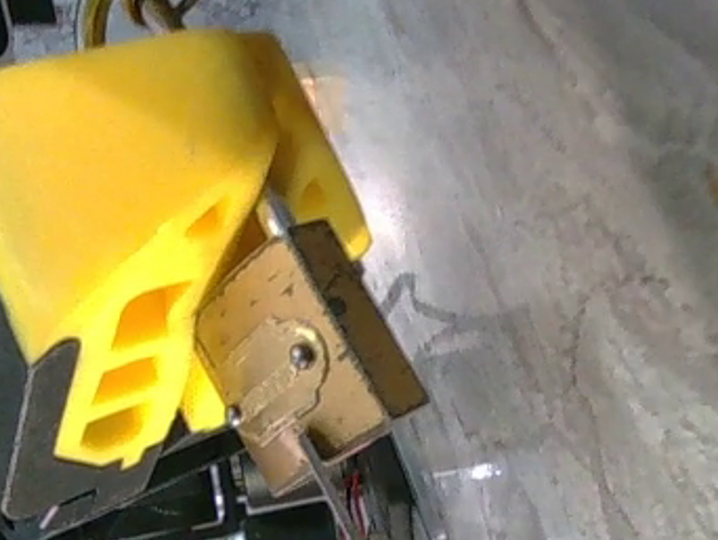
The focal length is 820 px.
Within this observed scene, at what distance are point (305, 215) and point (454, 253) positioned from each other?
3.54 inches

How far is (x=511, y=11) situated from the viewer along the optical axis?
13.4 cm

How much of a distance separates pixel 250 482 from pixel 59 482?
292 mm

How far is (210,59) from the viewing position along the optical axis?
0.309ft

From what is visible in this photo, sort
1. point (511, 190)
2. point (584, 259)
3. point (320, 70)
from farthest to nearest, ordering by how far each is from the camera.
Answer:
1. point (320, 70)
2. point (511, 190)
3. point (584, 259)

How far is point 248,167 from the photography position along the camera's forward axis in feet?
0.304

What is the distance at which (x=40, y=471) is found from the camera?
11.1 centimetres

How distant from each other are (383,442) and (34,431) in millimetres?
258

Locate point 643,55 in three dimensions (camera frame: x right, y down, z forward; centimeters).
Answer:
(3.2, -2.4, 9.4)

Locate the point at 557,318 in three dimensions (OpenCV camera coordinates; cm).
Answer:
(3.2, 0.8, 13.2)

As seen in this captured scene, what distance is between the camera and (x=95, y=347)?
3.85 inches

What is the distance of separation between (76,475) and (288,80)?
64 millimetres

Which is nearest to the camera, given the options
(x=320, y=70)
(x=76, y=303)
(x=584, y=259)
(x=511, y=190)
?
(x=76, y=303)

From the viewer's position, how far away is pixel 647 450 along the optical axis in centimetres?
10.5

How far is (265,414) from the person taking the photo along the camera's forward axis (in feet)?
0.334

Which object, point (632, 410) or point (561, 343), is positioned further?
point (561, 343)

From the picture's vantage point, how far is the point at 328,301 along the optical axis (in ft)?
0.305

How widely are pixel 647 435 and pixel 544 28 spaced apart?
0.197ft

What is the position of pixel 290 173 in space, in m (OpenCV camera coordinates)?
(-0.008, -0.011, 0.101)

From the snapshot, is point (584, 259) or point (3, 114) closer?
point (3, 114)

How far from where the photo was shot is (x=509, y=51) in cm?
13.7

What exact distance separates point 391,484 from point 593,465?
222mm

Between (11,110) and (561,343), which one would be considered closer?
(11,110)
